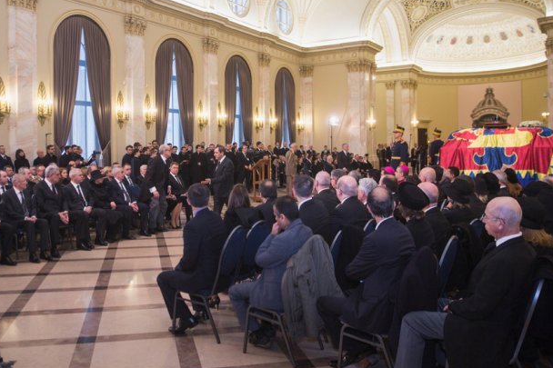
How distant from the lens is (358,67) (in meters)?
23.4

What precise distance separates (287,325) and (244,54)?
17.7 meters

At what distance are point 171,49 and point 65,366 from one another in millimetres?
14479

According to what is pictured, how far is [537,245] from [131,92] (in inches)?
545

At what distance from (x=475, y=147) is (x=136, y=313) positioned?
27.7ft

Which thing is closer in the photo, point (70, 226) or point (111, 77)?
point (70, 226)

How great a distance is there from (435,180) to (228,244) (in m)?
4.39

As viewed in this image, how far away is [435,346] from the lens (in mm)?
3351

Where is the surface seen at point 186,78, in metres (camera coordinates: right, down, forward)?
(-3.19, -3.75, 17.63)

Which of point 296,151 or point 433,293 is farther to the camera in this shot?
point 296,151

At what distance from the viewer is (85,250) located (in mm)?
8503

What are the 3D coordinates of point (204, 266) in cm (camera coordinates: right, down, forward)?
(-65, 74, 447)

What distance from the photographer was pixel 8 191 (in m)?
7.66

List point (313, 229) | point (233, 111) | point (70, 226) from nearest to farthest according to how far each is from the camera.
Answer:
point (313, 229), point (70, 226), point (233, 111)

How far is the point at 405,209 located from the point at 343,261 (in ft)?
2.71

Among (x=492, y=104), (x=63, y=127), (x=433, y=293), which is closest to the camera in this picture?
(x=433, y=293)

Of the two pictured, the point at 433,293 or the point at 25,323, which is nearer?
the point at 433,293

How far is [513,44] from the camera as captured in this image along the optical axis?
3068 centimetres

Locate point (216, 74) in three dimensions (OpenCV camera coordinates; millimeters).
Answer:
(-2269, -4127, 18609)

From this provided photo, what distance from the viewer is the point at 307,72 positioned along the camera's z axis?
24.3 meters

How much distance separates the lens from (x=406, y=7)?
27190 mm

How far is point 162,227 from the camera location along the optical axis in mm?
10482

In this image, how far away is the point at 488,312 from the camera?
9.35 ft
